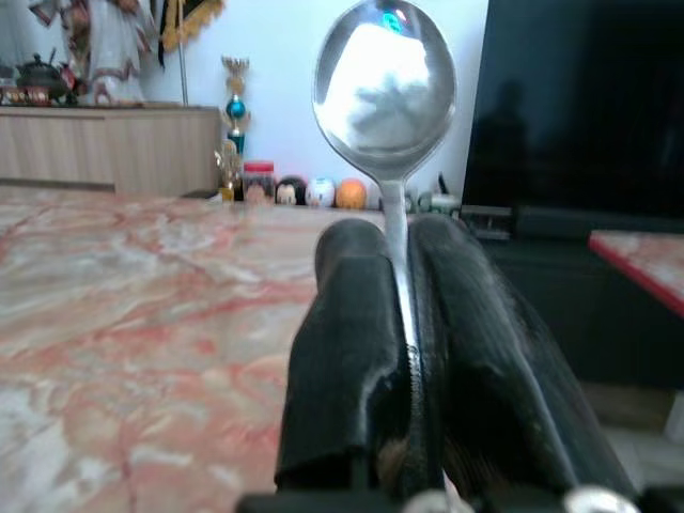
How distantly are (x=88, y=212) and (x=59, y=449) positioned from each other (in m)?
0.62

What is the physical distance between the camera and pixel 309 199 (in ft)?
4.92

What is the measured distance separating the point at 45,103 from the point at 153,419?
3.674 feet

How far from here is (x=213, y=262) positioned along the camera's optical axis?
1.825 feet

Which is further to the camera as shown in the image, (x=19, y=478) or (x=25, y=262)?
(x=25, y=262)

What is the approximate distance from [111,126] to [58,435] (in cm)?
91.8

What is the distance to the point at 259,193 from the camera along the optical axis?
4.785ft

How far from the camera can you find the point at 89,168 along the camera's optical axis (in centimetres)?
103.7

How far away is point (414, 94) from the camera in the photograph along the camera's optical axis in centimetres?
11.2

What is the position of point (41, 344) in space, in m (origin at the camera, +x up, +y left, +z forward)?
(-0.074, 0.249, 0.361)

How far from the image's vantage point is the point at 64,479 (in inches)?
9.27

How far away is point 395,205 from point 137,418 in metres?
0.26

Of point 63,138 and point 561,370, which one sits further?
point 63,138

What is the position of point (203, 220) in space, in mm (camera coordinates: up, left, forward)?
(60, 235, 747)

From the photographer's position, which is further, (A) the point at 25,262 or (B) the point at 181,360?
(A) the point at 25,262

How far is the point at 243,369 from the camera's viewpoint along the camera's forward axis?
0.34 metres

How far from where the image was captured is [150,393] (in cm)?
30.5
